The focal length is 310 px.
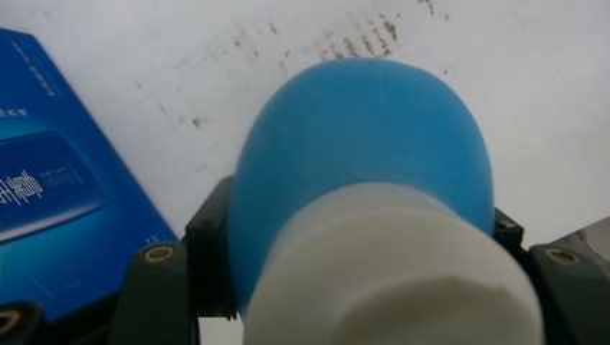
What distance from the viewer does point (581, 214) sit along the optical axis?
28.0 cm

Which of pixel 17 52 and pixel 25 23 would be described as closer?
pixel 17 52

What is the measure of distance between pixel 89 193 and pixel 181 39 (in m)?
0.142

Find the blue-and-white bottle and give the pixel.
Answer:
(367, 216)

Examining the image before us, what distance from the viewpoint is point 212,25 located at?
256 millimetres

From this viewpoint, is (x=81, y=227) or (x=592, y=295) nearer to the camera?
(x=592, y=295)

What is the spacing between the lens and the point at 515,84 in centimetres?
25.6

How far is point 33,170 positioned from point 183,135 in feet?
0.352

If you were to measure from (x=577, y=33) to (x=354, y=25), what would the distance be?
175 millimetres

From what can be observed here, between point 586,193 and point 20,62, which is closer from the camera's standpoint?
point 20,62

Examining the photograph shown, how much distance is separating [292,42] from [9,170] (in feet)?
0.692

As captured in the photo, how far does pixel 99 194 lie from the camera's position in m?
0.240

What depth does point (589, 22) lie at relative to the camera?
24.2 centimetres

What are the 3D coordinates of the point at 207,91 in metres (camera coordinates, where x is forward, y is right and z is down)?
(0.269, -0.084, -0.070)

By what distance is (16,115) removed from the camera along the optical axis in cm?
21.0

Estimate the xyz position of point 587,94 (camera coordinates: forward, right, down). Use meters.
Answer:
(0.255, 0.232, -0.065)

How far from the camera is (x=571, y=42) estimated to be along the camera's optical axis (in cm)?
24.6

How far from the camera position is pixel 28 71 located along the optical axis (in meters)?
0.238
